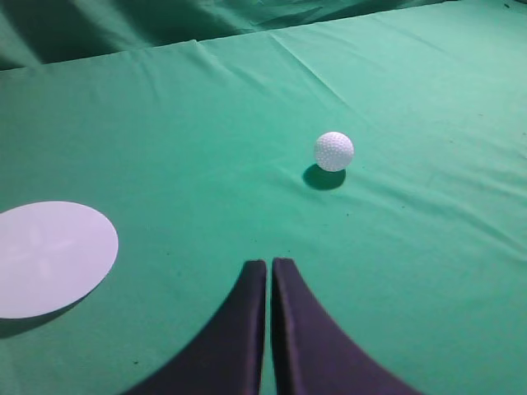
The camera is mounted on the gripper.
The ball at (333, 146) is at a depth of 394 mm.
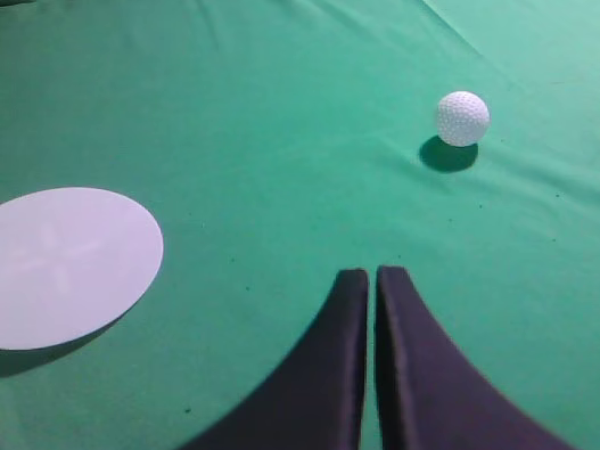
The ball at (463, 116) is at a depth of 394 mm.
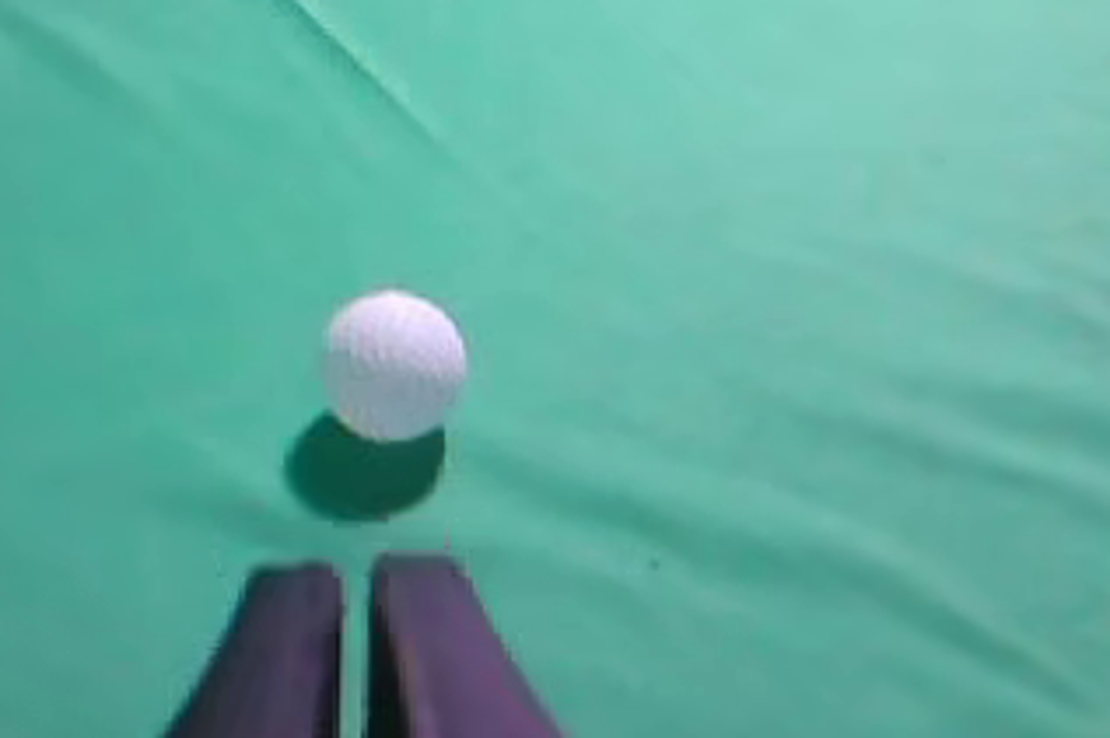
The ball at (390, 348) is at a depth of 448 mm.
